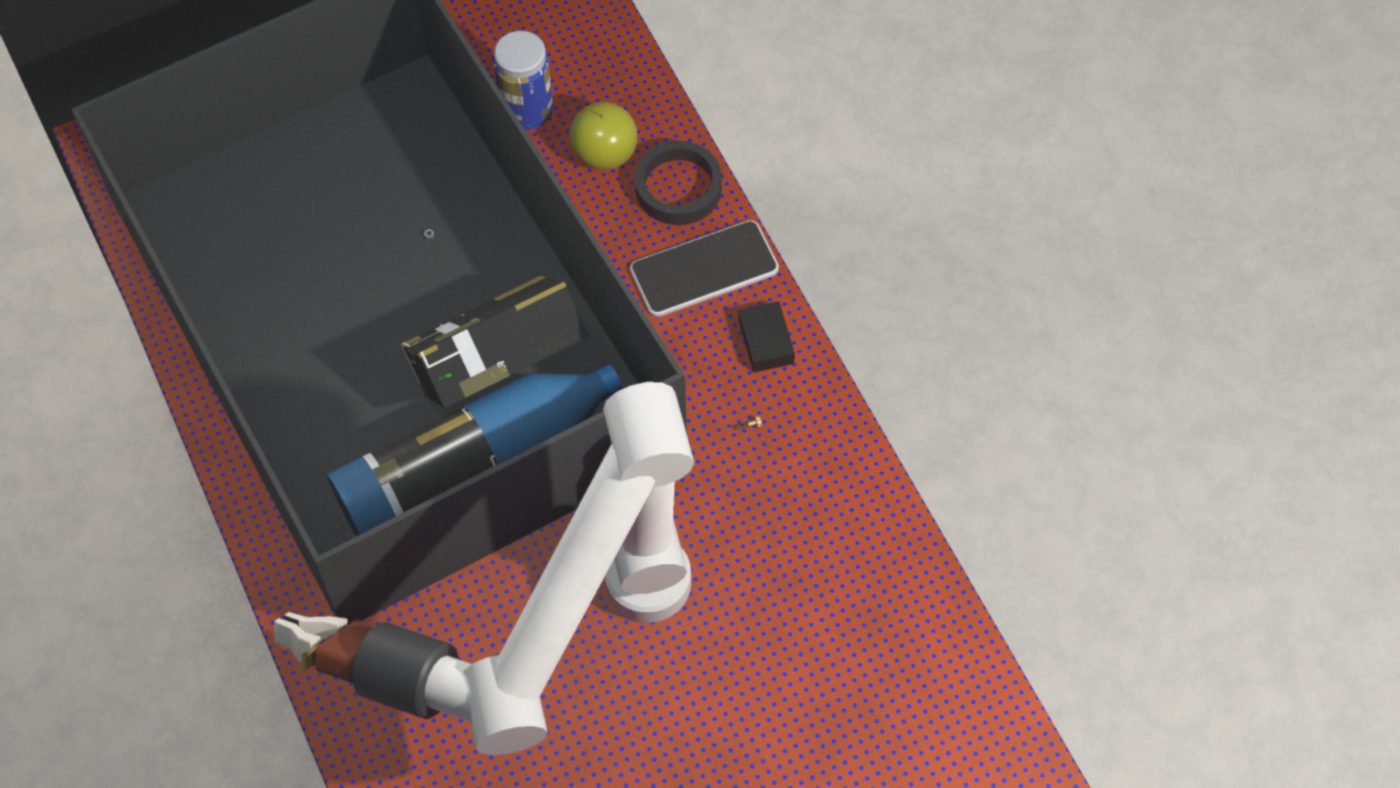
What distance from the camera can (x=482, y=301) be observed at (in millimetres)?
2438

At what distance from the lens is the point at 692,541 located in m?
2.31

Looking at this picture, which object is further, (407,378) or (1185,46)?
(1185,46)

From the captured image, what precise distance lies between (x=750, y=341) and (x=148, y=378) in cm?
111.7

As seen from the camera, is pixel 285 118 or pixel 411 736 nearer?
pixel 411 736

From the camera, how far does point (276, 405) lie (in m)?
2.38

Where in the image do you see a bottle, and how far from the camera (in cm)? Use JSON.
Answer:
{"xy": [466, 444], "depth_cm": 226.0}

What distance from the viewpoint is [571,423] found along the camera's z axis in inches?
90.38

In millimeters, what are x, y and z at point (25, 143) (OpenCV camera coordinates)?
(-1000, -371, 3327)

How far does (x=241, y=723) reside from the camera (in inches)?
114.23

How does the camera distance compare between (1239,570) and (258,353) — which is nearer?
(258,353)

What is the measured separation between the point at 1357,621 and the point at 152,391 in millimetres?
1667

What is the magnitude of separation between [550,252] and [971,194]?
99.2 cm

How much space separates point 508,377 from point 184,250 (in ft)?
1.30

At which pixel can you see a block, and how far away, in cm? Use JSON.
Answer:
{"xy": [766, 336], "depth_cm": 239.1}

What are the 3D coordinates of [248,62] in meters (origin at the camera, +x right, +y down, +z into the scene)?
(-0.491, -0.360, 2.438)

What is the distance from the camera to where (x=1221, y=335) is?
10.367 ft

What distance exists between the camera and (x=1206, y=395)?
122.65 inches

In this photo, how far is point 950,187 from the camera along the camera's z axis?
10.758 feet
